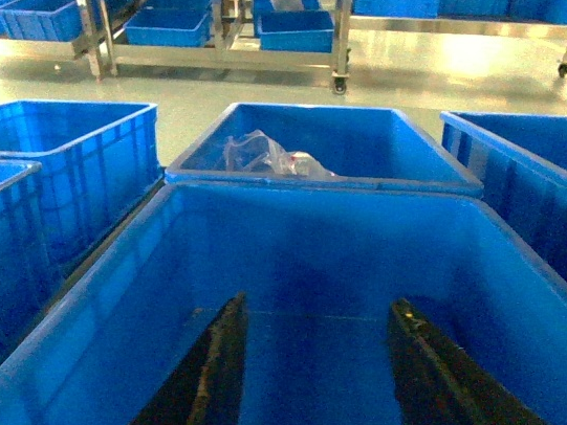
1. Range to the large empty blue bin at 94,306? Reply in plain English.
Estimated at 265 mm.
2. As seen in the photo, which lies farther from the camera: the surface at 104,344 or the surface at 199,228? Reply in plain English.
My answer is the surface at 199,228.
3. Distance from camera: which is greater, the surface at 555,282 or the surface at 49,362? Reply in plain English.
My answer is the surface at 555,282.
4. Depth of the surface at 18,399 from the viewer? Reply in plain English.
About 194 mm.
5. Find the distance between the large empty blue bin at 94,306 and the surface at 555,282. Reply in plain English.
Estimated: 306 mm.
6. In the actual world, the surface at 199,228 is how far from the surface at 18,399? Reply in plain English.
275 mm or so.
